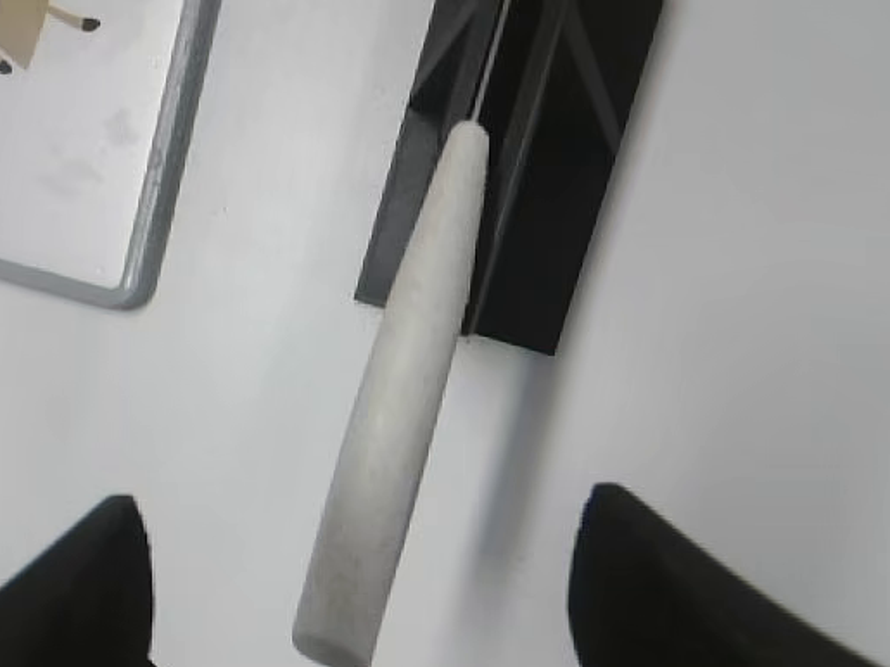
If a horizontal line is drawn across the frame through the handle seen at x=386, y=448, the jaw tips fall below it.
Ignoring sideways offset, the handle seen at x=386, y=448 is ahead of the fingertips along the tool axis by 6.0cm.
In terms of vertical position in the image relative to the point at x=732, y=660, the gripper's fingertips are further up.
